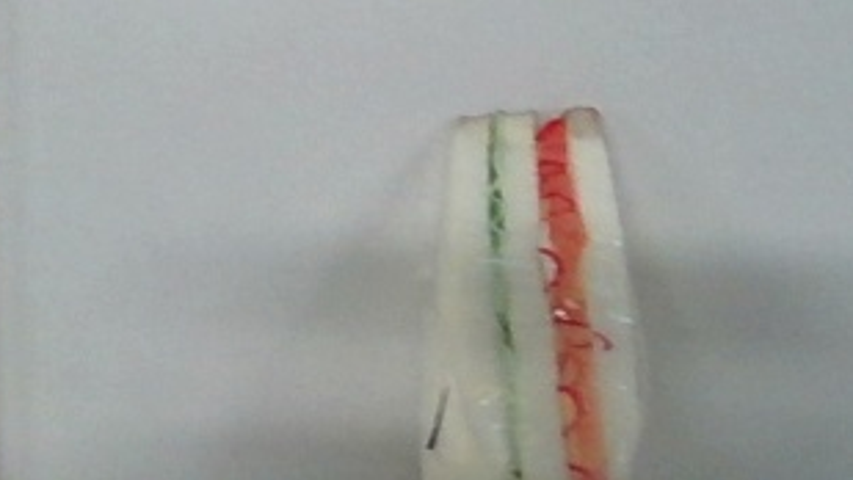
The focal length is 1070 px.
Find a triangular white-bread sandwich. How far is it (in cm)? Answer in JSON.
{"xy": [534, 412], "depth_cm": 29.6}
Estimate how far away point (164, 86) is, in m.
0.359
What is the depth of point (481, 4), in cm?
34.7
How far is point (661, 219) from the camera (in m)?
0.357
